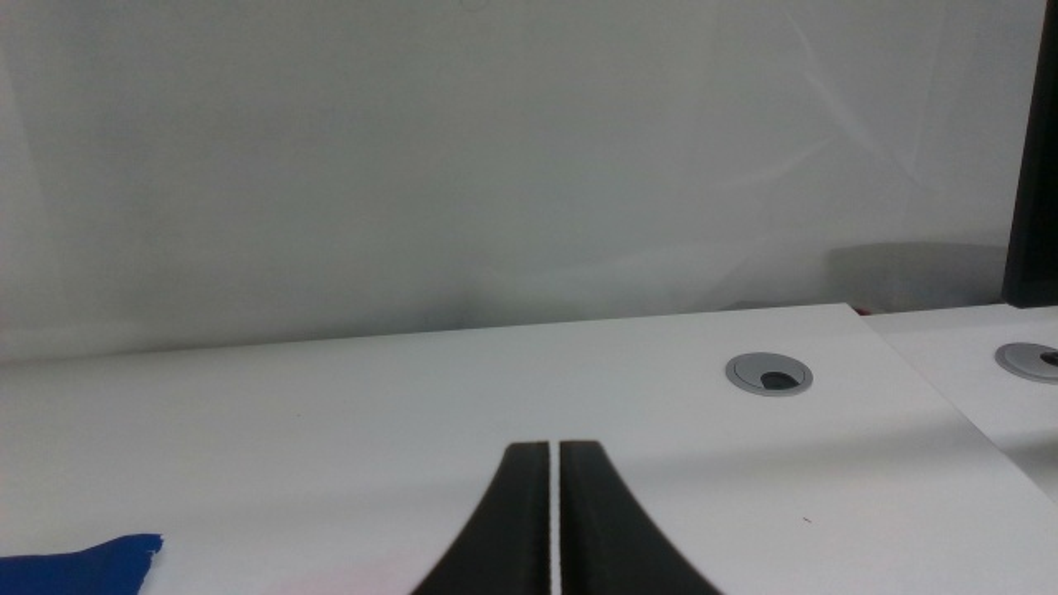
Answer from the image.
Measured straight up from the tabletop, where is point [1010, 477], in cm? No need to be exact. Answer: 0
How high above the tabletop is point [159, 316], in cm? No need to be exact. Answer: 3
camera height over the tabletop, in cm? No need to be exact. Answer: 27
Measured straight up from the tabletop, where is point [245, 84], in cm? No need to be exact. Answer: 20
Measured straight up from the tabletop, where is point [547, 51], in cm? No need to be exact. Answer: 21
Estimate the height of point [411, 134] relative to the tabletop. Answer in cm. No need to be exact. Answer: 16
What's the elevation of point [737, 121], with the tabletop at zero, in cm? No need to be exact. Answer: 15
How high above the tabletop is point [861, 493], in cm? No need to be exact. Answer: 0
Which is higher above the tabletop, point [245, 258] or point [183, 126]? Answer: point [183, 126]
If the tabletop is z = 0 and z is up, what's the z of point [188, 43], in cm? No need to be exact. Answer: 23
